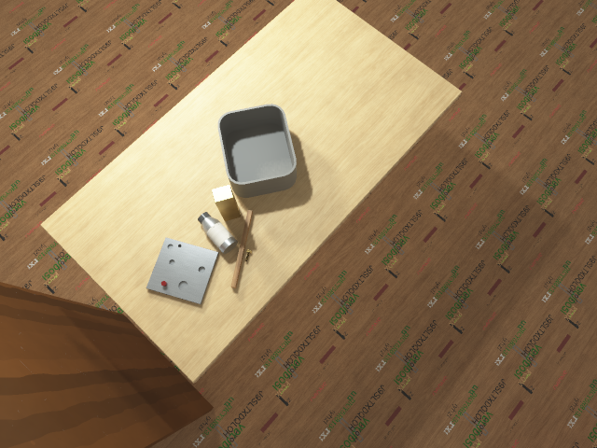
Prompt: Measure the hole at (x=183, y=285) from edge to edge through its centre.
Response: 2.2 centimetres

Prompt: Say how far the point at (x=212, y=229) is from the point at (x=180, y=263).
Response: 11.1 centimetres

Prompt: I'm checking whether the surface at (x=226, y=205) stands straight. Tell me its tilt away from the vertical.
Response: 0°

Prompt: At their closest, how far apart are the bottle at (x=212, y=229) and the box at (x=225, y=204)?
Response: 1.1 centimetres

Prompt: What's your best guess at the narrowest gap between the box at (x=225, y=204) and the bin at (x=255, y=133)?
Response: 2.2 centimetres

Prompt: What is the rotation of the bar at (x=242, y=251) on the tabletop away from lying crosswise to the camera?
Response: 80°

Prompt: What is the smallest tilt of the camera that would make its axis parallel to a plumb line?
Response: 17°

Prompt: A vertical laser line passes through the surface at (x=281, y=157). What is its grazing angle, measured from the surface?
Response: 90°

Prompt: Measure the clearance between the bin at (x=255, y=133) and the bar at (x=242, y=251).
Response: 3.7 centimetres

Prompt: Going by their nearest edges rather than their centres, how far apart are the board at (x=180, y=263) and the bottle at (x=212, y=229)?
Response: 0.8 centimetres

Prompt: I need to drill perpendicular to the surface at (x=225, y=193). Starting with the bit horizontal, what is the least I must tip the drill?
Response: 89°

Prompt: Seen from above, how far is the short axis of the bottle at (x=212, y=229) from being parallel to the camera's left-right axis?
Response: 43°

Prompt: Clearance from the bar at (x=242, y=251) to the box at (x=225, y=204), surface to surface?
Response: 1.5 centimetres

